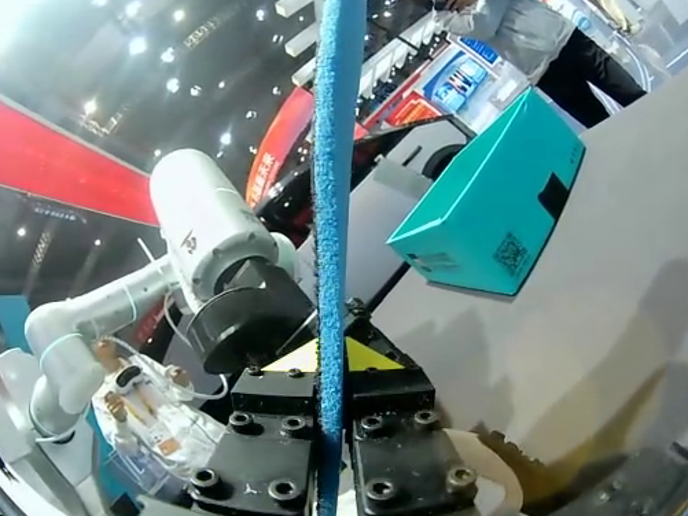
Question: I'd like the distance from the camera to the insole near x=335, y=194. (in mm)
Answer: 65 millimeters, roughly.

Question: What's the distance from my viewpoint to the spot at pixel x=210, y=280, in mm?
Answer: Approximately 238 millimeters.

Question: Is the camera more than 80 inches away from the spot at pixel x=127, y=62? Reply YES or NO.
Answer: YES

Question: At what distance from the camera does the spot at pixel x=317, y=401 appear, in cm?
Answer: 8 centimeters from the camera.

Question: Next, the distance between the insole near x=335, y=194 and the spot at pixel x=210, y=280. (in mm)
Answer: Straight line: 211 millimeters.

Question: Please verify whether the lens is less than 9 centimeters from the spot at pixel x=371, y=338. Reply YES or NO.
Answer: NO

